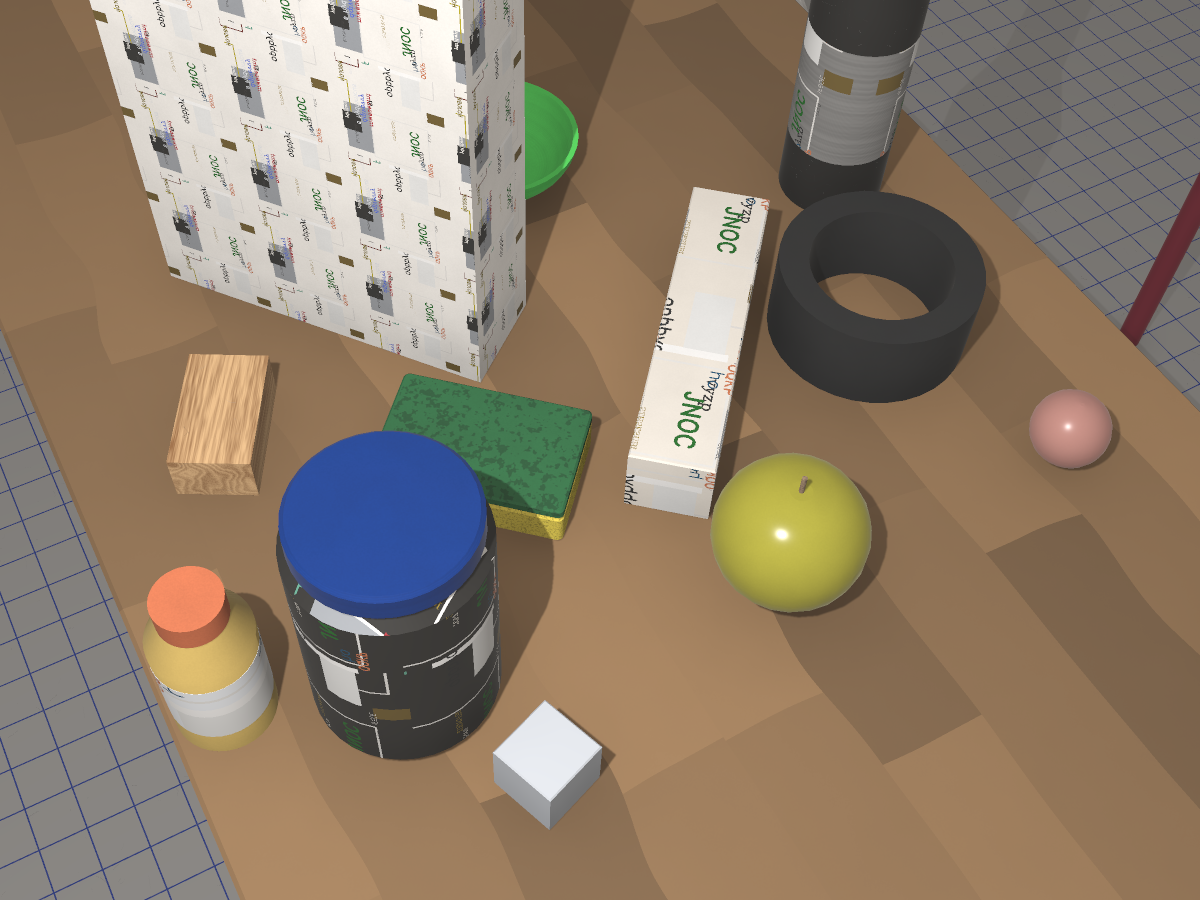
How far is the jar at (393, 591) from me, looking through this camera? -> 20.7 inches
What is the direct line distance between the block at (222, 425) and the cube at (547, 764)? -> 9.4 inches
I'd like the distance from the camera to the surface at (444, 182). -> 25.6 inches
How much distance lies between the surface at (123, 875) and the jar at (393, 591), point to point? -> 41.2 inches
the depth at the block at (222, 425)? -> 27.7 inches
What's the z-distance of the cube at (547, 764) from the camera? -> 23.7 inches
Please determine how far apart the surface at (781, 155) and the surface at (928, 283) are. -> 5.3 inches
